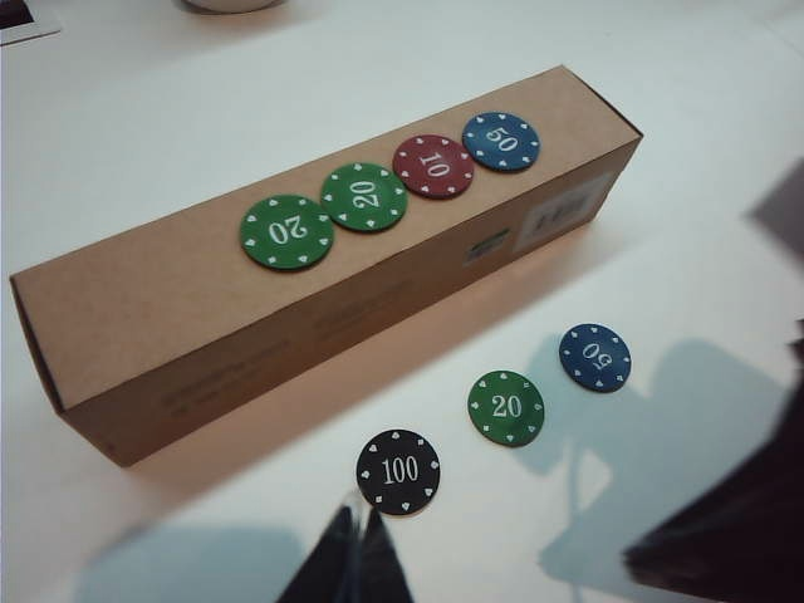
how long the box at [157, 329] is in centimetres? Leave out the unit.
28.9
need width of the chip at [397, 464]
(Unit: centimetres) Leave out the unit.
3.8
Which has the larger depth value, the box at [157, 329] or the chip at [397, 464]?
chip
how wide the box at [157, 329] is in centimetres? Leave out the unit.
8.8
